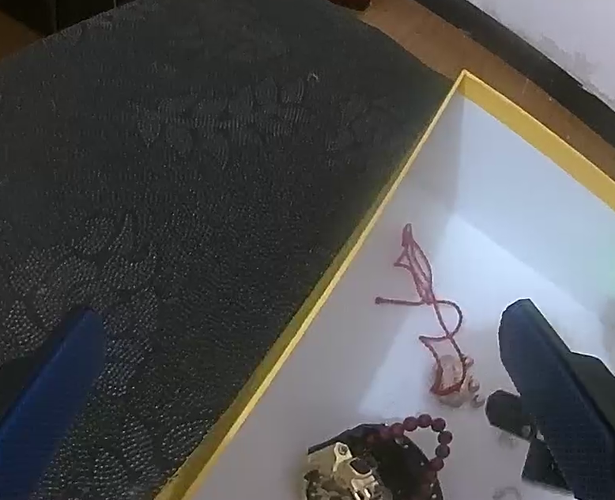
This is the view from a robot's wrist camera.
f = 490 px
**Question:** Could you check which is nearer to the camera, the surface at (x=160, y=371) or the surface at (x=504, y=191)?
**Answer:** the surface at (x=160, y=371)

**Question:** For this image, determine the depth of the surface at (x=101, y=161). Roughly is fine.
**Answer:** 292 mm

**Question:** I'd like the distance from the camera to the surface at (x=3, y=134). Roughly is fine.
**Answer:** 274 mm

